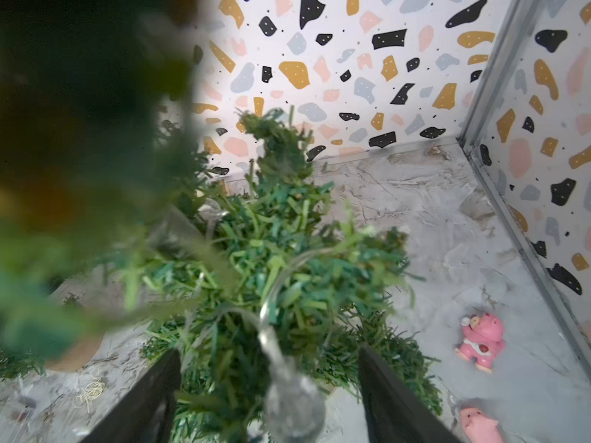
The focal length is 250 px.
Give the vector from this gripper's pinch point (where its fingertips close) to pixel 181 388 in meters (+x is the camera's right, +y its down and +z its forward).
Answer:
(-0.041, 0.018, 0.010)

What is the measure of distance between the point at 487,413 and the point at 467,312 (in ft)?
0.362

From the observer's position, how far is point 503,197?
0.518 m

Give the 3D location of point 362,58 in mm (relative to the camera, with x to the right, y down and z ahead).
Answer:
(116, -270, 453)

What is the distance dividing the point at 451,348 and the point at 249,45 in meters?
0.534

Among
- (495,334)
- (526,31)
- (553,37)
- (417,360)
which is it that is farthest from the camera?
(526,31)

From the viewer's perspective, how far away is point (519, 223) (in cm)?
48.5

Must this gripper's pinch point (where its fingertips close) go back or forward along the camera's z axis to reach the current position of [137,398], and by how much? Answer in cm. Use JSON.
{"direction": "back", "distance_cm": 3.0}

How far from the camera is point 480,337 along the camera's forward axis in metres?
0.338

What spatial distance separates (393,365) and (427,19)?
1.581ft

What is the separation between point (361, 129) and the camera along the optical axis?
22.29 inches

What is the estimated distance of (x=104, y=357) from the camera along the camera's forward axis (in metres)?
0.422

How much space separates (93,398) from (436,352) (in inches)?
21.46

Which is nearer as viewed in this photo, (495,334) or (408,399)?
(408,399)

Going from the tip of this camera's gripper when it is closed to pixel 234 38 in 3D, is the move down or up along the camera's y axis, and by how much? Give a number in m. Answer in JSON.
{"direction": "up", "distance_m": 0.342}

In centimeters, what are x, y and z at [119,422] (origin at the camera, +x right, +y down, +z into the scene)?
(-4.4, 4.7, 5.8)

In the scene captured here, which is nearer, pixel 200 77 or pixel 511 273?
pixel 511 273

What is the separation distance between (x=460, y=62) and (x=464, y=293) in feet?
1.220

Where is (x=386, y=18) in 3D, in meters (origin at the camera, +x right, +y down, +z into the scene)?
(0.141, -0.302, 0.411)

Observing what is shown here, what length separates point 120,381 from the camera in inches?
15.60

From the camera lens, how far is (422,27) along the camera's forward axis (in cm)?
42.4

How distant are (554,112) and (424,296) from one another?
0.308m

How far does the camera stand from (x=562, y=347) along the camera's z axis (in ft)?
1.131

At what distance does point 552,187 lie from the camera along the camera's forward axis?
16.37 inches

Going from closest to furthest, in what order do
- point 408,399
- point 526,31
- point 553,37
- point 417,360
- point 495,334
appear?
1. point 408,399
2. point 417,360
3. point 495,334
4. point 553,37
5. point 526,31

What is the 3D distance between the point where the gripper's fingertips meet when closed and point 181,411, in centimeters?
4.4

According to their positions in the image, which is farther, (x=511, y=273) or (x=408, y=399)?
(x=511, y=273)
